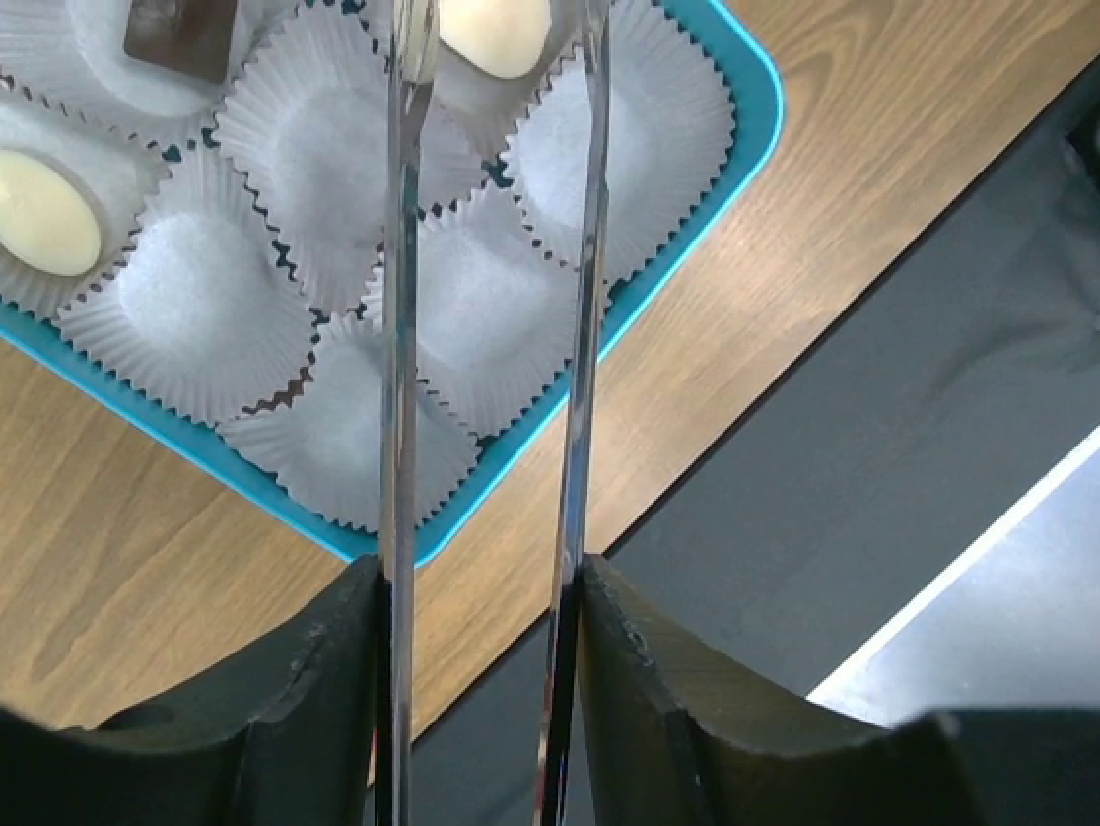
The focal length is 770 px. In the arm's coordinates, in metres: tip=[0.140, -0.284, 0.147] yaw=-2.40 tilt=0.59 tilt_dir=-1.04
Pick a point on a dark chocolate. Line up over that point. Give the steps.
Dark chocolate: at (172, 34)
Going straight down, the gripper lands at: (434, 430)
Offset right in the image ~ -0.072 m
Offset up in the image ~ 0.119 m
Image right, in the arm's axes = (cos(yaw), sin(yaw)) = (cos(-2.40), sin(-2.40)) = (-0.737, -0.675)
Image up, in the arm's axes = (-sin(yaw), cos(yaw)) = (0.675, -0.737)
Move = offset right * image right + offset up * image up = -0.072 * (-0.737, -0.675) + 0.119 * (0.675, -0.737) = (0.133, -0.039) m
Goal = tip + move = (0.140, -0.284) + (0.133, -0.039) = (0.273, -0.323) m
Distance to move = sqrt(0.133**2 + (-0.039)**2) = 0.139 m
Lined up already (within 0.02 m)? 0.139 >= 0.02, so no
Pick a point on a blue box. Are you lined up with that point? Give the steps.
Blue box: at (763, 107)
Going straight down, the gripper lands at: (434, 430)
Offset right in the image ~ 0.092 m
Offset up in the image ~ 0.097 m
Image right, in the arm's axes = (cos(yaw), sin(yaw)) = (cos(-2.40), sin(-2.40)) = (-0.737, -0.675)
Image up, in the arm's axes = (-sin(yaw), cos(yaw)) = (0.675, -0.737)
Move = offset right * image right + offset up * image up = 0.092 * (-0.737, -0.675) + 0.097 * (0.675, -0.737) = (-0.002, -0.134) m
Goal = tip + move = (0.140, -0.284) + (-0.002, -0.134) = (0.138, -0.418) m
Distance to move = sqrt((-0.002)**2 + (-0.134)**2) = 0.134 m
Lined up (within 0.02 m)? 0.134 >= 0.02, so no
